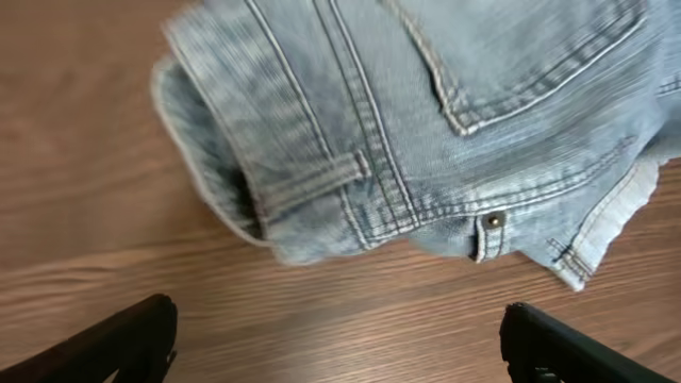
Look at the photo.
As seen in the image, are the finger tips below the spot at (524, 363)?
No.
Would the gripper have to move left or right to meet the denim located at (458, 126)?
To grasp the denim located at (458, 126), the jaws have to slide right.
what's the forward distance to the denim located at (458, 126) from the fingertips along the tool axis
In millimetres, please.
Only counting the approach direction, the denim located at (458, 126) is forward of the fingertip plane by 71 millimetres.
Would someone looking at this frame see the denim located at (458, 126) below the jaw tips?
No.
